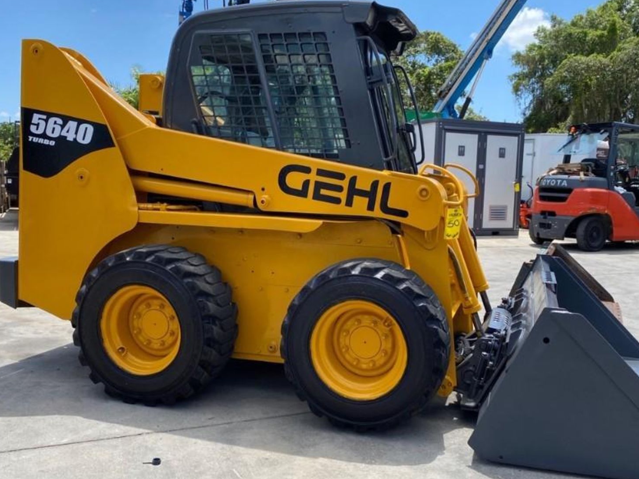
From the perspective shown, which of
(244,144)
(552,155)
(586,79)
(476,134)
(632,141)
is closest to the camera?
(244,144)

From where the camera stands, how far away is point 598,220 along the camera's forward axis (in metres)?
12.8

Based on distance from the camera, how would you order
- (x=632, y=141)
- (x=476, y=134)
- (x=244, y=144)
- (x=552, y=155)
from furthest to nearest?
(x=552, y=155), (x=476, y=134), (x=632, y=141), (x=244, y=144)

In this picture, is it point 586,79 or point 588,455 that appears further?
point 586,79

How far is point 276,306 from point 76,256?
145 cm

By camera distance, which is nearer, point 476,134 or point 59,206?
point 59,206

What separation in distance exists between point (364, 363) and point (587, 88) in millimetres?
29432

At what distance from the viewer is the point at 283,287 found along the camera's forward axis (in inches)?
160

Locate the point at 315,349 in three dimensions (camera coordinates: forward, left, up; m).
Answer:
(3.62, 0.02, -0.65)

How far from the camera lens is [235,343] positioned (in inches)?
163

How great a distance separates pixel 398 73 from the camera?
4704 mm

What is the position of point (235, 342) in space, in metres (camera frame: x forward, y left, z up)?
(4.14, 0.56, -0.69)

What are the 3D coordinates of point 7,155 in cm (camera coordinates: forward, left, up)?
(3424, 1694, 459)

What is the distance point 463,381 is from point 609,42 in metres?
32.9

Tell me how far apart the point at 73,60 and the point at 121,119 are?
0.55 metres

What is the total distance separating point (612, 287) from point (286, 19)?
277 inches

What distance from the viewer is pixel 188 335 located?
3.84 metres

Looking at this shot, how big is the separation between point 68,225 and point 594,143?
39.4 ft

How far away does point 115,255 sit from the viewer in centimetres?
402

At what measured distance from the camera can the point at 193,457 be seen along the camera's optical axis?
10.9ft

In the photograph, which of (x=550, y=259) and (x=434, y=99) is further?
(x=434, y=99)

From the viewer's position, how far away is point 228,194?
157 inches

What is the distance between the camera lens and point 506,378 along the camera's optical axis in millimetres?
3080
